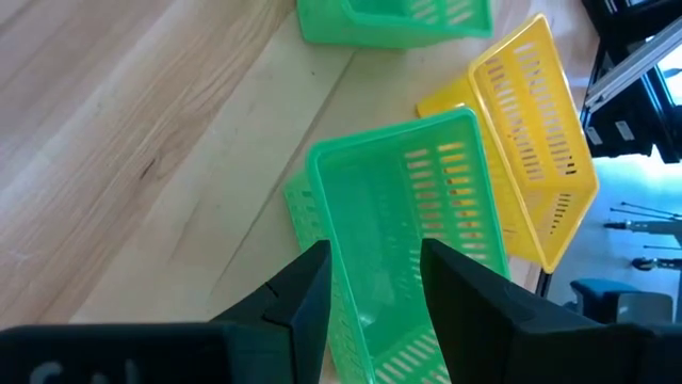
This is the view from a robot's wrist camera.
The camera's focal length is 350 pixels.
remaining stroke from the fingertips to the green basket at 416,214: 12.3 cm.
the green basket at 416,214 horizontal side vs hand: Right.
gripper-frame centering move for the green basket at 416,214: Right 3.9 cm, down 3.8 cm.
